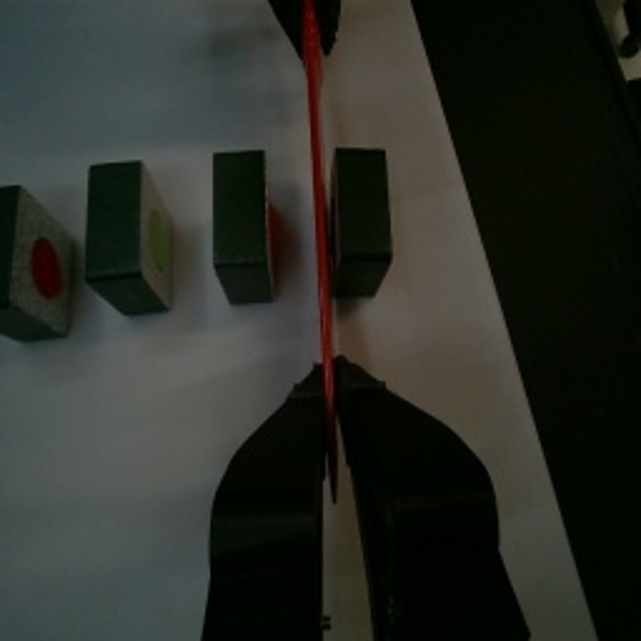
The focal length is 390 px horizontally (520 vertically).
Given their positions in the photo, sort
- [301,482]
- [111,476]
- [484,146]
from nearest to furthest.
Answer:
1. [301,482]
2. [111,476]
3. [484,146]

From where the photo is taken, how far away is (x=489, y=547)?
71 mm

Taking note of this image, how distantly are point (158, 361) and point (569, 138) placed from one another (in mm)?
180

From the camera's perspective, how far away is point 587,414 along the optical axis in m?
0.14

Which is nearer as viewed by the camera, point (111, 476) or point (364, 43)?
point (111, 476)

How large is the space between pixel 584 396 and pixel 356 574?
3.74 inches

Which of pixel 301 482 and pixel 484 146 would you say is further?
pixel 484 146

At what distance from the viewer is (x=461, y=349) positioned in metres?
0.14

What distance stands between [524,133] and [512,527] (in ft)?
0.39

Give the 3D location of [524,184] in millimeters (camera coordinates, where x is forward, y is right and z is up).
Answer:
(158, 83, 42)

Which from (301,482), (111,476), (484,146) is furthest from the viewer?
(484,146)

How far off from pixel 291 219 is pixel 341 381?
5.7cm

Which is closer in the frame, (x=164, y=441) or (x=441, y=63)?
(x=164, y=441)

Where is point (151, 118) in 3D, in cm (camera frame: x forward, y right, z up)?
(16.1, -7.2, 6.4)

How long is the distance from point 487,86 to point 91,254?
16.3 centimetres

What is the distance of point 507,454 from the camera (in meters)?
0.14

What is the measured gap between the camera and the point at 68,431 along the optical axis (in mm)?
133

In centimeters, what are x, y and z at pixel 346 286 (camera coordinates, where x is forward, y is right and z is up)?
(13.6, 0.9, 0.9)

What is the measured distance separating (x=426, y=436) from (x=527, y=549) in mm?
71

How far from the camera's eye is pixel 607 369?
0.14m

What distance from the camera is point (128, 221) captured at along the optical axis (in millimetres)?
117

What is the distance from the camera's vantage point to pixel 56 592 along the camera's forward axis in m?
0.12

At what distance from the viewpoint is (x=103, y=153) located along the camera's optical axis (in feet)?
0.51
